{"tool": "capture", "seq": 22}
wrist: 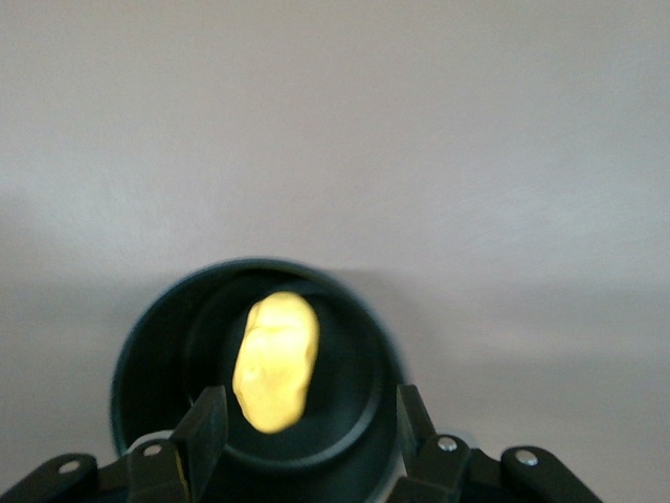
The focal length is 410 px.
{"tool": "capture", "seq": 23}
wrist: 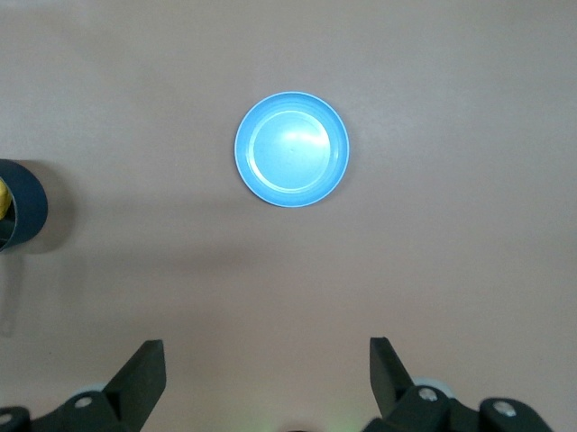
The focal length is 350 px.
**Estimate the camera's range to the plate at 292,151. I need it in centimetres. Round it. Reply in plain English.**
The distance from the camera to the plate at 292,151 is 62 centimeters.

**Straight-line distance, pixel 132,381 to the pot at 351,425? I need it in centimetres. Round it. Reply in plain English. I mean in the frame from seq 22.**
As the crow flies, pixel 132,381 to the pot at 351,425 is 16 centimeters.

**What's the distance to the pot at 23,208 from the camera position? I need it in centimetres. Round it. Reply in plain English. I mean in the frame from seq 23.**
The pot at 23,208 is at a depth of 57 centimeters.

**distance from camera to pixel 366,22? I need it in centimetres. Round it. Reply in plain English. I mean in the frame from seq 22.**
The estimated depth of pixel 366,22 from the camera is 31 centimeters.

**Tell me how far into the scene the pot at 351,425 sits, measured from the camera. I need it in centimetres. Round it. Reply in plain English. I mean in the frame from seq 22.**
The distance from the camera to the pot at 351,425 is 30 centimeters.

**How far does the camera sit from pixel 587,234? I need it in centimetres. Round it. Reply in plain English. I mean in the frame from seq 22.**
Looking through the camera, pixel 587,234 is about 30 centimeters away.

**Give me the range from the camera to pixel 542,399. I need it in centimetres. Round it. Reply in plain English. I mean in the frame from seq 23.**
Looking through the camera, pixel 542,399 is about 71 centimeters away.

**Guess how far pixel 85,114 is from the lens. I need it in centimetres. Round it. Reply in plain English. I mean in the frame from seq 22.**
Along the camera's viewing axis, pixel 85,114 is 32 centimeters out.

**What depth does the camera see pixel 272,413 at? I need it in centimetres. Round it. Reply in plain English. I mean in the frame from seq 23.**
Relative to the camera, pixel 272,413 sits at a depth of 71 centimeters.

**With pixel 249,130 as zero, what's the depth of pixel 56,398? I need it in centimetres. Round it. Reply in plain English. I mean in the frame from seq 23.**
Depth-wise, pixel 56,398 exceeds pixel 249,130 by 10 centimeters.

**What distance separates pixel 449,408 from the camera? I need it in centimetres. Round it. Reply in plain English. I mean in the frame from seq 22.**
The distance from the camera to pixel 449,408 is 30 centimeters.

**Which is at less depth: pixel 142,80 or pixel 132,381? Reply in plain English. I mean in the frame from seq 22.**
Comparing pixel 142,80 and pixel 132,381, the smaller distance from the camera belongs to pixel 132,381.

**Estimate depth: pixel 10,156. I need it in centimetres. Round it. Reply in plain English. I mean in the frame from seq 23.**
The distance from the camera to pixel 10,156 comes out to 63 centimeters.

